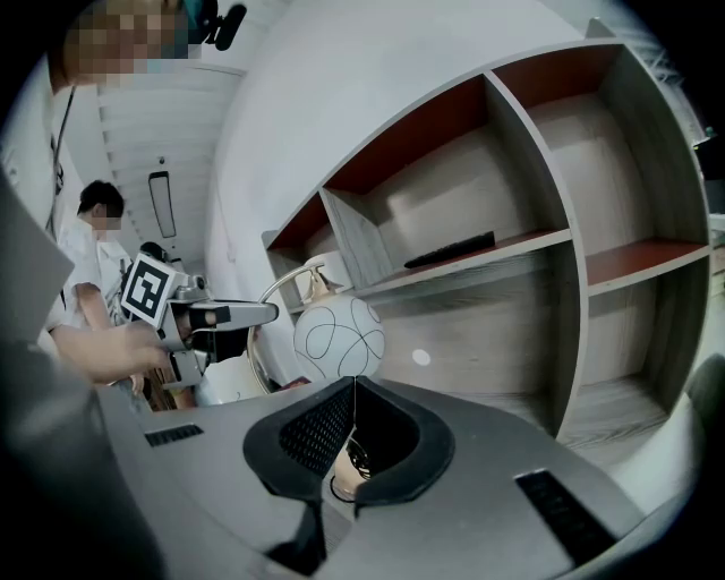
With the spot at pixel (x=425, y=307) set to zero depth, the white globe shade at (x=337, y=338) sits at -18.1cm.
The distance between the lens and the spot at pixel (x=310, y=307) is 22.2cm.
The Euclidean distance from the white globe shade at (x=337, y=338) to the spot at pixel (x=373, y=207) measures 32.1cm.
